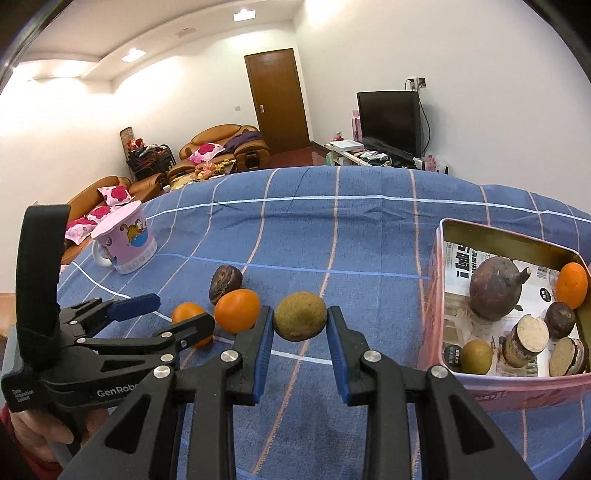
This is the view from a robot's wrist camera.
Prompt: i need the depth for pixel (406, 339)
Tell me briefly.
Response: Judging by eye, pixel (406, 339) is 14.7 cm from the camera.

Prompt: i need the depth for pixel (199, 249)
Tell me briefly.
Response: Judging by eye, pixel (199, 249) is 28.4 cm from the camera.

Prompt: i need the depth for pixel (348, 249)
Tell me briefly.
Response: Judging by eye, pixel (348, 249) is 23.1 cm from the camera.

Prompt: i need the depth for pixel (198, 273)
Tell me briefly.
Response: Judging by eye, pixel (198, 273) is 24.7 cm from the camera.

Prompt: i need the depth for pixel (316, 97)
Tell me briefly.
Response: Judging by eye, pixel (316, 97) is 302.9 cm from the camera.

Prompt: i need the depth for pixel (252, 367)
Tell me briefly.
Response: Judging by eye, pixel (252, 367) is 7.3 cm from the camera.

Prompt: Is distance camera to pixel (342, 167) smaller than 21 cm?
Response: no

